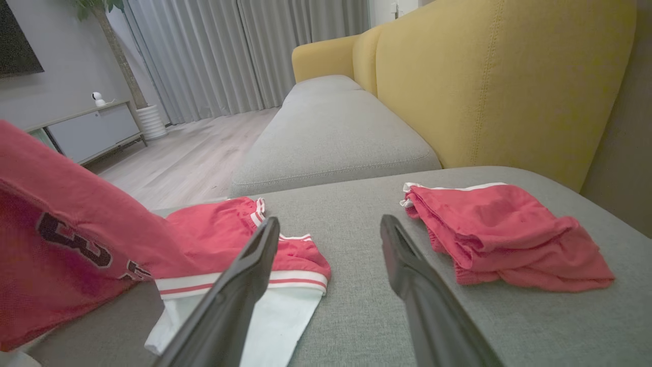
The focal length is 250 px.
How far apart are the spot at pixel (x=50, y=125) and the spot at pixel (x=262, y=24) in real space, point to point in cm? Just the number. 248
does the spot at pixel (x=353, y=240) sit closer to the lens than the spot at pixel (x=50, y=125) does Yes
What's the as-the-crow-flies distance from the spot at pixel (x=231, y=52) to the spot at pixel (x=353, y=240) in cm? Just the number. 382
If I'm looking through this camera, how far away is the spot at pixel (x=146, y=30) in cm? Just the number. 310
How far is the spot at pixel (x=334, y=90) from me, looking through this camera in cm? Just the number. 153
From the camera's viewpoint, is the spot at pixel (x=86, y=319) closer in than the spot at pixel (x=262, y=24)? Yes
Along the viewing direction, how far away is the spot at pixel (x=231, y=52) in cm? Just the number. 326
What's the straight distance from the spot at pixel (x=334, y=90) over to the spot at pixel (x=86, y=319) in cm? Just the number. 155
